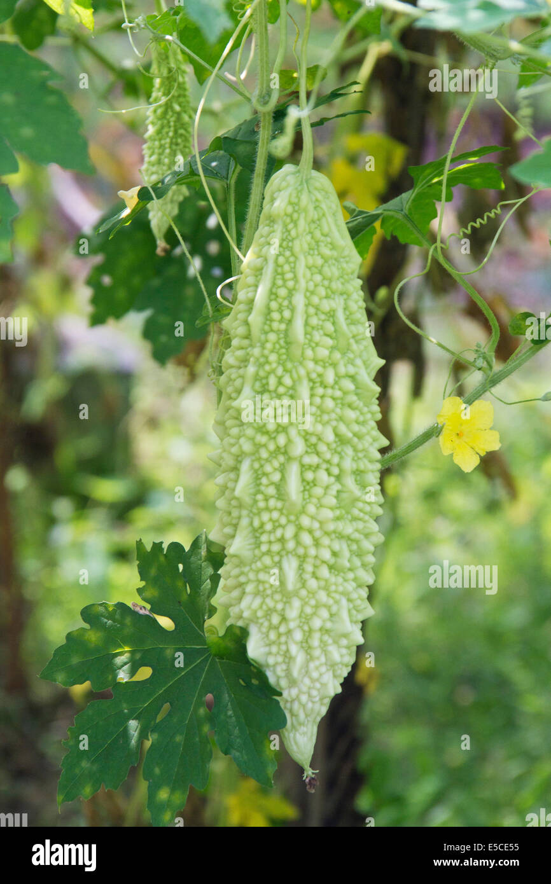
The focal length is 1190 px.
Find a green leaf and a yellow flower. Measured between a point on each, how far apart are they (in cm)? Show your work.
Green leaf: pixel (165, 687), depth ≈ 49.3 cm
Yellow flower: pixel (467, 432), depth ≈ 49.8 cm
Offset across the image ≈ 16.4 cm
Depth offset = 49.8 - 49.3 = 0.5 cm
Straight-line distance = √(offset across the image² + depth offset²) = √(16.4² + 0.5²) = 16.4 cm
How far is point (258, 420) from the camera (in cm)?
44.4
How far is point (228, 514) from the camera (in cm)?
46.3
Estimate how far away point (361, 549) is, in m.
0.46
